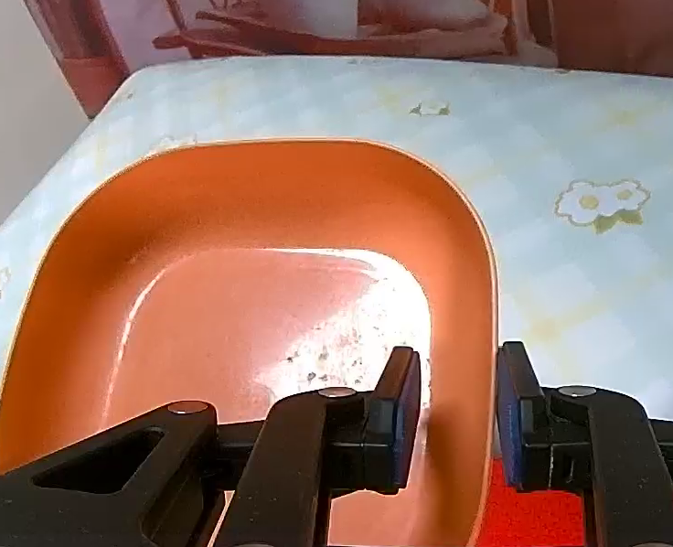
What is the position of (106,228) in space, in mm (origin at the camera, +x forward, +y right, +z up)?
(200, -71, 12)

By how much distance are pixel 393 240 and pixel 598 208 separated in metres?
0.174

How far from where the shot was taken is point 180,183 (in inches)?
7.90

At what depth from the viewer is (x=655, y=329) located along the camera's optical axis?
0.851 feet

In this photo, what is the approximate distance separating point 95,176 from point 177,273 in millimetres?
330

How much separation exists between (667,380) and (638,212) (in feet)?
0.315

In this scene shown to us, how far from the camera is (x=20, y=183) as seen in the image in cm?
111.0

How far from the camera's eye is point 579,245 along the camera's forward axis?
30.4 centimetres

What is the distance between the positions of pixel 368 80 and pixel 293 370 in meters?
0.330

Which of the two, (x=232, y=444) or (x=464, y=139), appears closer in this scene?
(x=232, y=444)

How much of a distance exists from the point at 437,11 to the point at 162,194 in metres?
0.380

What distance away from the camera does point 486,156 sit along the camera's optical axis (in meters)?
0.367

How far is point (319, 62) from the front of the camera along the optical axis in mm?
512

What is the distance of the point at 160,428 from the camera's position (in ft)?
0.301

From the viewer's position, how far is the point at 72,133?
1.119m

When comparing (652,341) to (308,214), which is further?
(652,341)

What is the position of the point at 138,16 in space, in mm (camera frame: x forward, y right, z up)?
(724, -237, 285)

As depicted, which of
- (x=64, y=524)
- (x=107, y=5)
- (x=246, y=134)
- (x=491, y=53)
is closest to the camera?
(x=64, y=524)

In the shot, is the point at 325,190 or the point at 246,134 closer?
the point at 325,190

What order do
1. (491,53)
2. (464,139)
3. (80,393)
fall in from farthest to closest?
1. (491,53)
2. (464,139)
3. (80,393)

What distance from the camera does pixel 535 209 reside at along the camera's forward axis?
328mm

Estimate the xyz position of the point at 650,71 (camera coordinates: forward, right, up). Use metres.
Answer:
(0.448, 0.229, 0.147)

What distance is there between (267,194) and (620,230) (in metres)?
0.185
